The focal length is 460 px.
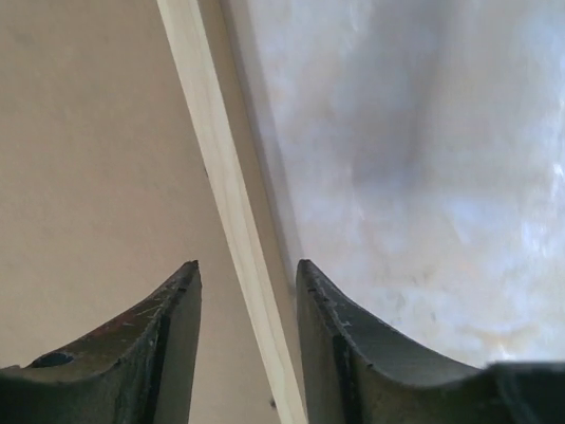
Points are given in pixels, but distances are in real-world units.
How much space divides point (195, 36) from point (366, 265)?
110 millimetres

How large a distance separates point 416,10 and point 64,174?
17.5cm

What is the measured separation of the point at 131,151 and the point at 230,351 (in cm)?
11.7

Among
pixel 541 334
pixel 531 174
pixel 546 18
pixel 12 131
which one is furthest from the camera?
pixel 12 131

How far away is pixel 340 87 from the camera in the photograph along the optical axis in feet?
0.516

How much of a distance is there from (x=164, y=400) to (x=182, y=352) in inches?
0.75

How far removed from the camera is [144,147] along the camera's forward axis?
195 mm

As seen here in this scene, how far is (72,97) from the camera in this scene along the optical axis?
0.195 meters

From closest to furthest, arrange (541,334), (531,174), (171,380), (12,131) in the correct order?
(171,380) → (531,174) → (541,334) → (12,131)

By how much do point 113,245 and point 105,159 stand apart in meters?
0.051

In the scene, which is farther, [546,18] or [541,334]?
[541,334]

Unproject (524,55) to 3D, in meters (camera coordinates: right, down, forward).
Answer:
(0.070, -0.046, 0.135)

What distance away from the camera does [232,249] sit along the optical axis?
19.7 centimetres

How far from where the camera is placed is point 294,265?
0.661ft

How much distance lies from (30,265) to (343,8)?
23.6 centimetres

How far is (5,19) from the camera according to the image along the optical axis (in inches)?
7.37

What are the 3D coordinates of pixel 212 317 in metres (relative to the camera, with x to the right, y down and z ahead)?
(-0.036, 0.054, 0.234)

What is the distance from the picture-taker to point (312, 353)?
0.102m

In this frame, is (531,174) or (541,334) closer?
(531,174)

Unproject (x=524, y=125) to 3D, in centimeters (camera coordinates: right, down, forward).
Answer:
(7.4, -2.7, 14.4)

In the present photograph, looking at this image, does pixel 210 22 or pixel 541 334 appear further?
pixel 541 334

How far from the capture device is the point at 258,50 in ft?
0.526

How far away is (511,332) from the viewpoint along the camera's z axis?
180mm
